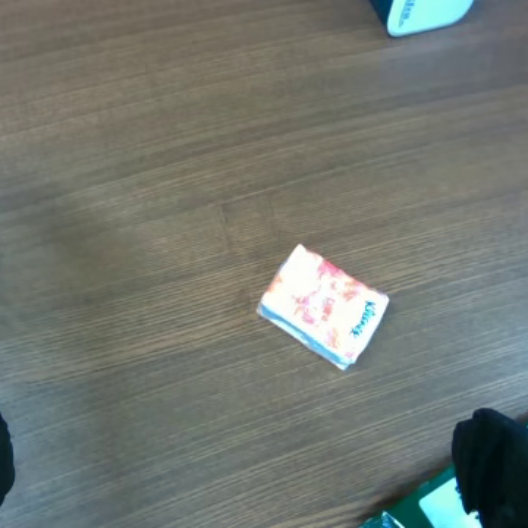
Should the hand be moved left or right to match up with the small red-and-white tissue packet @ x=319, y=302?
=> right
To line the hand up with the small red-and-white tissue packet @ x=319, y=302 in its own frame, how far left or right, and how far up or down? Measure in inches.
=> right: 2.1 and down: 3.5
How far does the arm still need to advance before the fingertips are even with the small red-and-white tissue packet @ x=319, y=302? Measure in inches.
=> 8.0
